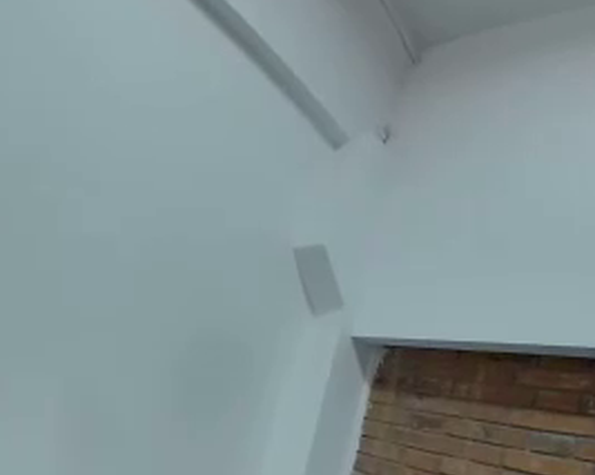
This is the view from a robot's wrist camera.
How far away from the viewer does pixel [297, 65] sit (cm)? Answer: 101.7
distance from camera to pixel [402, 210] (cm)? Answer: 114.1
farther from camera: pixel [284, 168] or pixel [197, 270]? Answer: pixel [284, 168]
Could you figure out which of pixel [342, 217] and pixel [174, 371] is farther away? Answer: pixel [342, 217]
